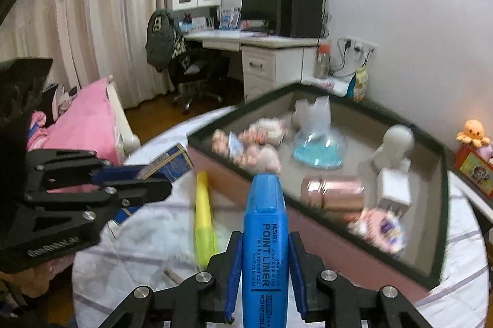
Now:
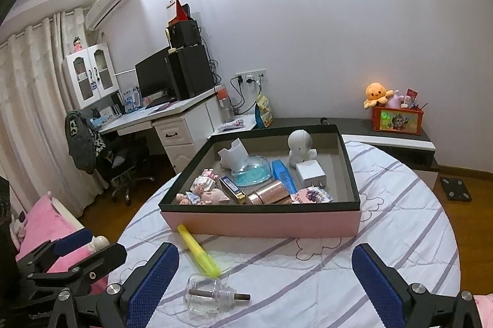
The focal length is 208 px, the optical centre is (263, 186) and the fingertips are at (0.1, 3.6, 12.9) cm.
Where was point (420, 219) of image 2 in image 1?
[465, 322]
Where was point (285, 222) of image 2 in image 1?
[331, 250]
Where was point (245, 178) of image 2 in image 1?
[309, 151]
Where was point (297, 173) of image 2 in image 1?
[377, 180]
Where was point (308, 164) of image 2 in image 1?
[398, 178]
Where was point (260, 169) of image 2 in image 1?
[333, 148]
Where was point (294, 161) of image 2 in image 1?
[380, 163]
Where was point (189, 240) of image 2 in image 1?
[201, 199]
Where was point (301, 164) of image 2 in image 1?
[389, 172]
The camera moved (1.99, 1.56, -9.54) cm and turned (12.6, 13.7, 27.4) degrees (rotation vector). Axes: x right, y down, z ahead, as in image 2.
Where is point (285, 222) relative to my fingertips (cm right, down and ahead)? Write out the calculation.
Same point in image 1: (331, 250)
Lens distortion: small
Without the rotation = (331, 250) rotated by (-12.6, -13.7, -27.4) degrees = (316, 268)
Parallax in y = 268 - 222 = 46 px
Pixels from centre = 268 - 186 = 82 px
Depth = (focal length * move down - pixels from centre * move ahead) / parallax = (208 * 1.56 - 82 * (-9.54)) / 46 = (324.48 - (-782.28)) / 46 = 1106.76 / 46 = 24.1 cm
Right of the camera = (x - centre x) * depth / focal length = (285 - 263) * 24.1 / 208 = 2.5 cm
Down from the camera = (y - centre y) * depth / focal length = (222 - 186) * 24.1 / 208 = 4.2 cm
Offset = (right, down, depth) - fingertips = (2.5, 4.2, 24.1) - (0.1, 3.6, 12.9) = (2.4, 0.6, 11.2) cm
Between the fingers? no
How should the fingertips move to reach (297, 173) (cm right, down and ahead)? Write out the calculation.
Same point in image 1: (377, 180)
Lens distortion: too large to triangulate
Estimated depth ~ 35.5 cm
Right of the camera ~ 5.7 cm
Down from the camera ~ -2.4 cm
Offset = (right, down, depth) - fingertips = (5.7, -2.4, 35.5) - (0.1, 3.6, 12.9) = (5.6, -6.0, 22.6) cm
Between the fingers? no
